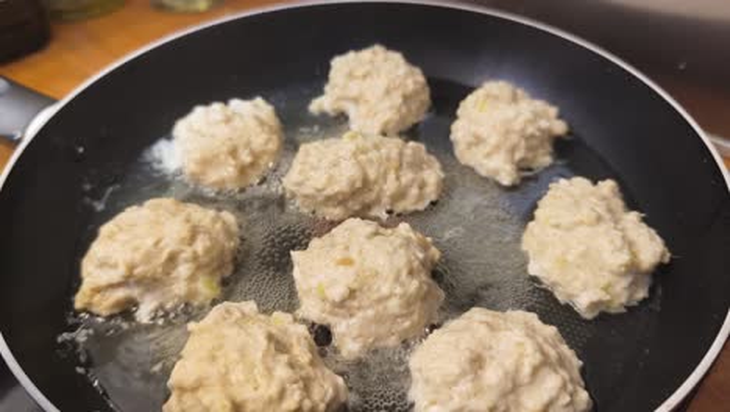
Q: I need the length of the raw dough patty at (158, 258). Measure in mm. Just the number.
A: 63
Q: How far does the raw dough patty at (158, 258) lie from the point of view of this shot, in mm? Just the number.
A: 359
